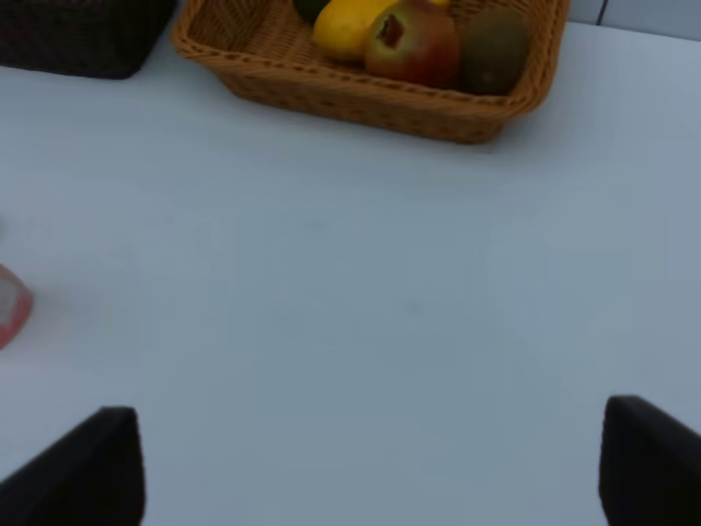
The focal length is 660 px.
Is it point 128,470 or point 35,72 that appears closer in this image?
point 128,470

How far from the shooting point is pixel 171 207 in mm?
517

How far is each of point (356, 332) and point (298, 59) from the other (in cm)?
26.7

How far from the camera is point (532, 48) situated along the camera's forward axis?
0.54 m

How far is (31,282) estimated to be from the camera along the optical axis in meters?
0.48

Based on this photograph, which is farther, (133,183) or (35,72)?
(35,72)

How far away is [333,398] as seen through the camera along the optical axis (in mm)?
424

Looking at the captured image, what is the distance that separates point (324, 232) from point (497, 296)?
13.6cm

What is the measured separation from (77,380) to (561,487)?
310 mm

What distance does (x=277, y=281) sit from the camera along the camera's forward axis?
1.561 feet

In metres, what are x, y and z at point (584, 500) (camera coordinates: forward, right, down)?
(0.384, 0.135, 0.134)

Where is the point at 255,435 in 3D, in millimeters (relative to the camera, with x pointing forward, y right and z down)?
(411, -58, 104)

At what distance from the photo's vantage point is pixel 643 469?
0.341 ft

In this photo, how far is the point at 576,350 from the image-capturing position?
43.8cm

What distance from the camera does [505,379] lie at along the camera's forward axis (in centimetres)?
42.7

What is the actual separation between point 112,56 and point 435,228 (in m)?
0.31

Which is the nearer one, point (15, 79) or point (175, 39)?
point (175, 39)
